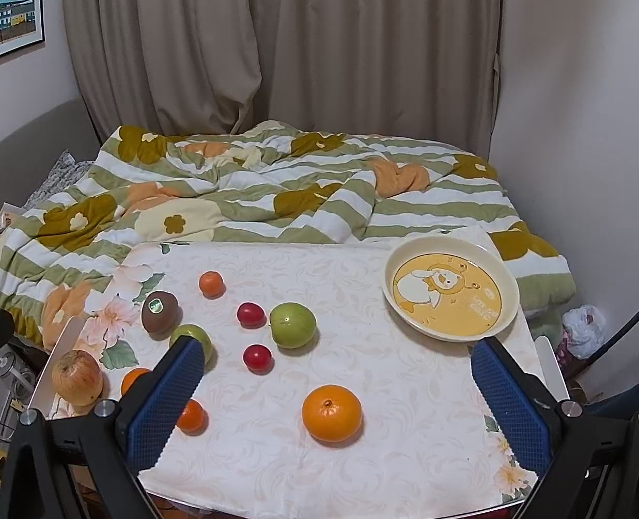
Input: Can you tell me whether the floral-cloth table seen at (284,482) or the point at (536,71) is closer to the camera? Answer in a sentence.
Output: The nearer one is the floral-cloth table seen at (284,482).
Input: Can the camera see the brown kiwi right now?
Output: yep
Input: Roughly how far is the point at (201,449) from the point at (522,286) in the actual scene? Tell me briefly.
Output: 65.3 cm or so.
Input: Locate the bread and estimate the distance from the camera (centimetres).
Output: I can't find the bread in this picture.
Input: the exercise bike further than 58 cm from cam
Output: The camera can't see the exercise bike from here.
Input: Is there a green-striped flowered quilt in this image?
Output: yep
